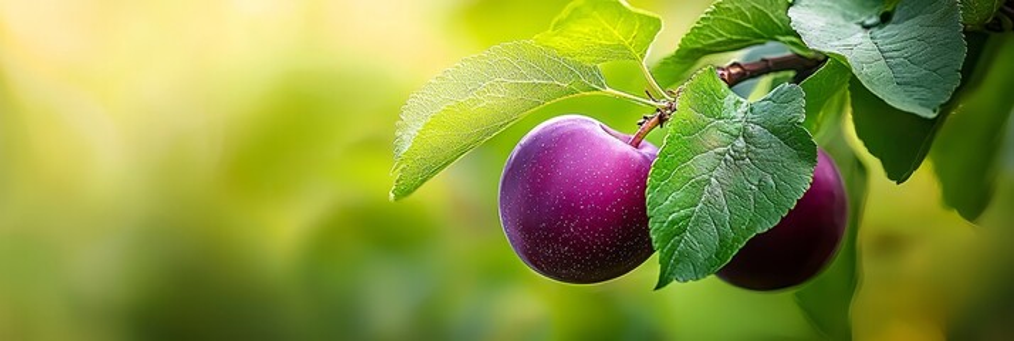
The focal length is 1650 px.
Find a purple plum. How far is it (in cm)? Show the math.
Location: (577, 201)
Endpoints: (561, 117), (592, 282)
Apparent size = sqrt((592 - 561)^2 + (282 - 117)^2) = 168 px
True size ≈ 5.3 cm
Depth = focal length * true size / apparent size = 1650 * 5.3 / 168 = 52.1 cm
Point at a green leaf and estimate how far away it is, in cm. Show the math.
Location: (724, 175)
Endpoints: (659, 286), (784, 84)
Apparent size = sqrt((784 - 659)^2 + (286 - 84)^2) = 238 px
True size ≈ 6.6 cm
Depth = focal length * true size / apparent size = 1650 * 6.6 / 238 = 45.8 cm
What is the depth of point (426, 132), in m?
0.506
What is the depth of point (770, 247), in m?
0.601
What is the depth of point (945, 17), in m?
0.495
